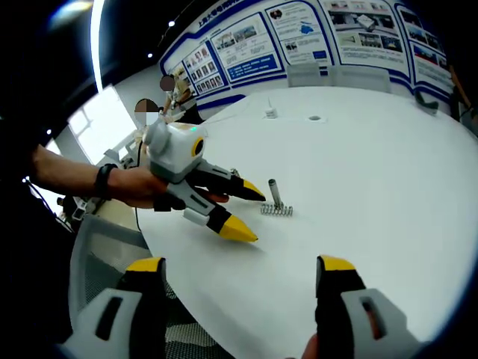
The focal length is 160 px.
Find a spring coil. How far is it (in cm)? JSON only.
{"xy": [267, 209], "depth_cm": 26.4}
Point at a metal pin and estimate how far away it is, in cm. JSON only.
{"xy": [274, 190], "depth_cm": 23.1}
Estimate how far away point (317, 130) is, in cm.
39.6
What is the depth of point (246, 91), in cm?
249.6
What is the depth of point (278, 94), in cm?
86.3
